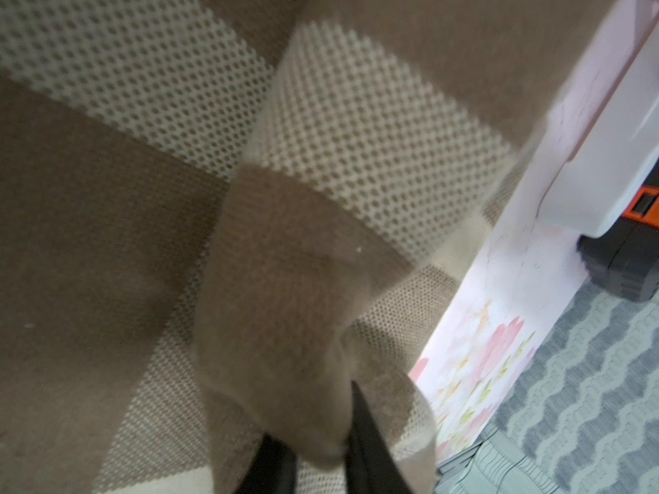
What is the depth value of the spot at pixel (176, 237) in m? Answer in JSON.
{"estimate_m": 0.077}

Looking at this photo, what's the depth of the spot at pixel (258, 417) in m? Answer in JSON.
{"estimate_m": 0.071}

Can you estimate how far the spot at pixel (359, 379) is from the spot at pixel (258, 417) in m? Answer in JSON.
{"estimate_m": 0.043}

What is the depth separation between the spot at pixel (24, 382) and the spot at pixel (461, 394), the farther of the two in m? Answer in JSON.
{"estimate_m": 0.288}

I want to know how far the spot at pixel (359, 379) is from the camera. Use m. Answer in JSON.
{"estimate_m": 0.103}

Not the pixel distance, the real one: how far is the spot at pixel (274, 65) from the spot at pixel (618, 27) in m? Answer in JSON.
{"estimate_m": 0.261}

